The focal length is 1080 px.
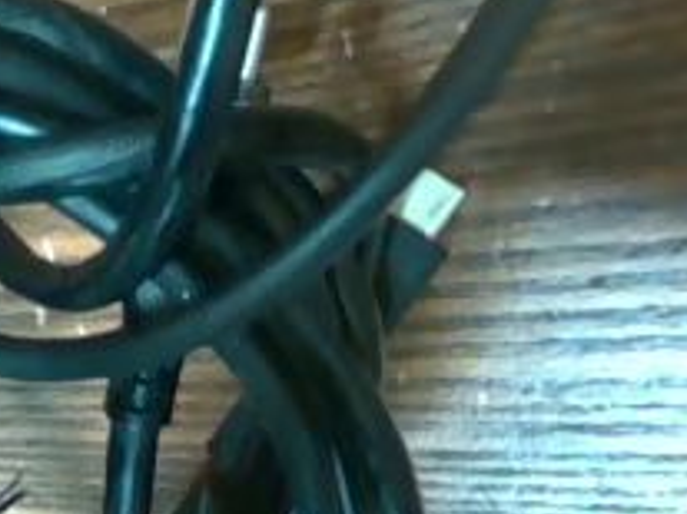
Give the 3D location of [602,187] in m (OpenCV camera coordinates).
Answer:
(0.026, -0.008, 0.121)

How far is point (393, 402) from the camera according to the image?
0.139 metres

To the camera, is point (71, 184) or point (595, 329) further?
point (595, 329)

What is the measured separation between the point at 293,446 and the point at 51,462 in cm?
7.0

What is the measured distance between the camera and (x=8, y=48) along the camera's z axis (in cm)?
8.8

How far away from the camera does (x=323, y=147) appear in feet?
0.353

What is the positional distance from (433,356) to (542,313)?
14 millimetres

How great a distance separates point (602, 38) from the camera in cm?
11.5

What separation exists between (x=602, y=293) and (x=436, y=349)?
0.066 feet

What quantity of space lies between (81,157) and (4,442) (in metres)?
0.088

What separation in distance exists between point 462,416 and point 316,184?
0.131 ft

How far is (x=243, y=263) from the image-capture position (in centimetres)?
9.6

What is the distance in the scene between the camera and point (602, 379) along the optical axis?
0.129 m

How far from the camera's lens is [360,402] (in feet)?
0.343

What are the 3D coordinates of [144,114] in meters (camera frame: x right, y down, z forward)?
(-0.017, -0.012, 0.092)

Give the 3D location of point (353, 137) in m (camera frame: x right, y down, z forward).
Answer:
(0.001, -0.012, 0.112)

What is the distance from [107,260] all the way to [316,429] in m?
0.025

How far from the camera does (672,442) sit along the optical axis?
13.0 centimetres

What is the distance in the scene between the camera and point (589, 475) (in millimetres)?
134
